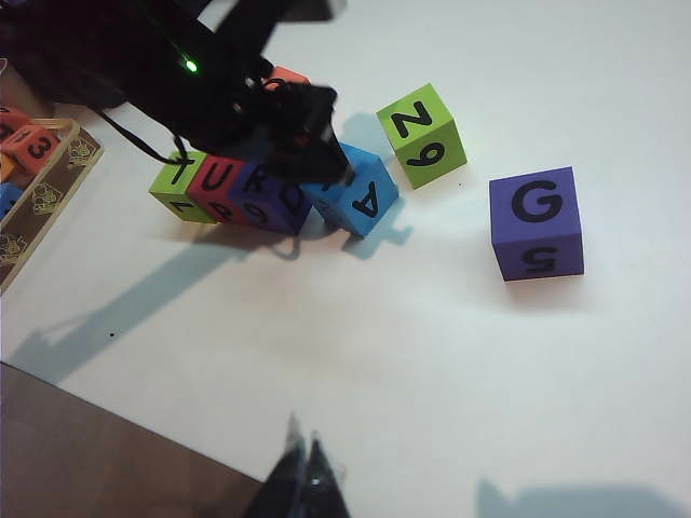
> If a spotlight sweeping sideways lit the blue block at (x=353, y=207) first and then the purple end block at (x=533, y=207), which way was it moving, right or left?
Right
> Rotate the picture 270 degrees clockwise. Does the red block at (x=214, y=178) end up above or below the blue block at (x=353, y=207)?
Below
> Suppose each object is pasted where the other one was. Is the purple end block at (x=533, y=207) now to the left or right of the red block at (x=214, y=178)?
Left
